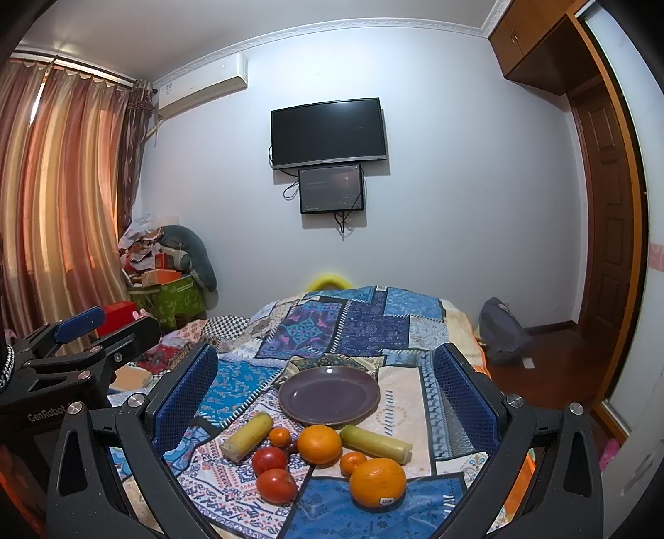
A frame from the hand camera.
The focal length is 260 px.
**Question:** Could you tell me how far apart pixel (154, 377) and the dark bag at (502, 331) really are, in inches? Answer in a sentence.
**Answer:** Pixel (154, 377) and the dark bag at (502, 331) are 72.7 inches apart.

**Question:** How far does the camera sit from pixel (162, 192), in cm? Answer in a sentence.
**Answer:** Pixel (162, 192) lies at roughly 177.2 centimetres from the camera.

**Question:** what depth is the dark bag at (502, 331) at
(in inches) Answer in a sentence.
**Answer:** The distance between the lens and the dark bag at (502, 331) is 51.3 inches.

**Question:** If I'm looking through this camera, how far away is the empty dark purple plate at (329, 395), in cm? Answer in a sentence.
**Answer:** The empty dark purple plate at (329, 395) sits 46.3 centimetres from the camera.

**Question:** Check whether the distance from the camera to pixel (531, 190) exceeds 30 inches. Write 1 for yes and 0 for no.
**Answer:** 1

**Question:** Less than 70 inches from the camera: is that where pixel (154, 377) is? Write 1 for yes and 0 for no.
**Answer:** 1

